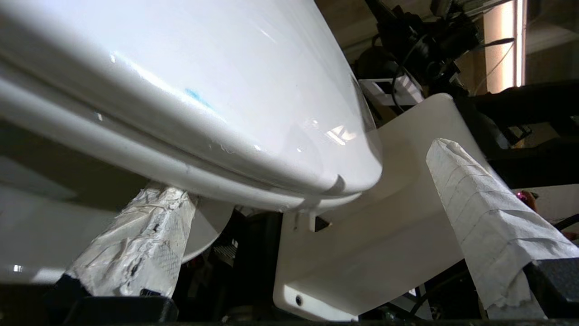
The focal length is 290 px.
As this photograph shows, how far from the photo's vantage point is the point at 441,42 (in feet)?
1.779

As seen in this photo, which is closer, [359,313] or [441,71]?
[359,313]

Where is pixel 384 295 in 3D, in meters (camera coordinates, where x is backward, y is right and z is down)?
(-0.348, 0.112, 0.152)

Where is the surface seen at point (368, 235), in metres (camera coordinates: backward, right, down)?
(-0.289, 0.078, 0.066)

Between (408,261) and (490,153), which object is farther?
(408,261)

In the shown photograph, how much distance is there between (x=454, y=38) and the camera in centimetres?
53.3

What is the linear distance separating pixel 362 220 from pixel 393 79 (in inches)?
14.26

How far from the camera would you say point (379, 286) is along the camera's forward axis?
13.15 inches

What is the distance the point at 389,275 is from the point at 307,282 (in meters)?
0.090

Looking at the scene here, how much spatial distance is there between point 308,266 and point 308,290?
0.036 metres

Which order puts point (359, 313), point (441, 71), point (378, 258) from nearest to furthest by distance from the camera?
point (378, 258), point (359, 313), point (441, 71)

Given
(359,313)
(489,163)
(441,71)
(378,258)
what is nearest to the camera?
(489,163)

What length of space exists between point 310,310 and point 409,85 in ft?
1.508

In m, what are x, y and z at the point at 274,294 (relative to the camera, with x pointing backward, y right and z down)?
(-0.337, -0.017, 0.146)

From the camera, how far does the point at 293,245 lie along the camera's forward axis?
0.360 m

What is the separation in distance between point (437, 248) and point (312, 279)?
0.432ft

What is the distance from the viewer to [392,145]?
12.93 inches

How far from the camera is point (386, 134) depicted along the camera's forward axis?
0.346 m

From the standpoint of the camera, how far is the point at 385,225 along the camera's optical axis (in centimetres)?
28.0

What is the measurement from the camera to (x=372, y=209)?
0.989 ft

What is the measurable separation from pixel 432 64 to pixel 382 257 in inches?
17.05

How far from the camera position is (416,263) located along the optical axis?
29.9 cm

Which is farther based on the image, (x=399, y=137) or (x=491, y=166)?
(x=399, y=137)
